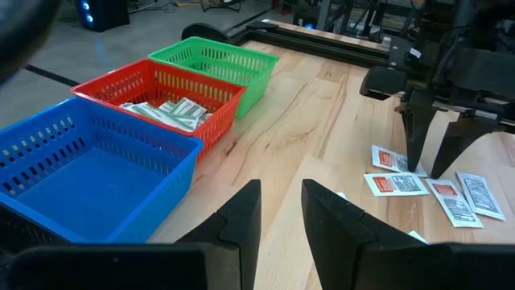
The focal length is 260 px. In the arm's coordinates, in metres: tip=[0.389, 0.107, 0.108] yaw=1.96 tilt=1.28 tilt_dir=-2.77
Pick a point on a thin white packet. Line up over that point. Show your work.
Thin white packet: at (463, 218)
Going straight down, the gripper lands: below the picture
Gap right in the picture ~ 0.196 m
Gap up in the picture ~ 0.084 m
Picture right, in the arm's axes = (cos(yaw), sin(yaw)) = (cos(1.96), sin(1.96)) = (-0.379, 0.925)
Picture up, in the arm's axes = (-sin(yaw), cos(yaw)) = (-0.925, -0.379)
Move = gap right * picture right + gap up * picture up = 0.196 * (-0.379, 0.925) + 0.084 * (-0.925, -0.379) = (-0.152, 0.149) m
Goal = tip + move = (0.389, 0.107) + (-0.152, 0.149) = (0.237, 0.256) m
Length of the move = sqrt((-0.152)**2 + 0.149**2) = 0.213 m
Lined up before moving (within 0.02 m)? 0.213 >= 0.02, so no
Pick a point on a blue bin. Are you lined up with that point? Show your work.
Blue bin: at (97, 167)
Going straight down, the gripper lands: below the picture
Gap right in the picture ~ -0.168 m
Gap up in the picture ~ 0.118 m
Picture right, in the arm's axes = (cos(yaw), sin(yaw)) = (cos(1.96), sin(1.96)) = (-0.379, 0.925)
Picture up, in the arm's axes = (-sin(yaw), cos(yaw)) = (-0.925, -0.379)
Move = gap right * picture right + gap up * picture up = -0.168 * (-0.379, 0.925) + 0.118 * (-0.925, -0.379) = (-0.045, -0.200) m
Goal = tip + move = (0.389, 0.107) + (-0.045, -0.200) = (0.344, -0.093) m
Length of the move = sqrt((-0.045)**2 + (-0.200)**2) = 0.205 m
Lined up (within 0.02 m)? 0.205 >= 0.02, so no
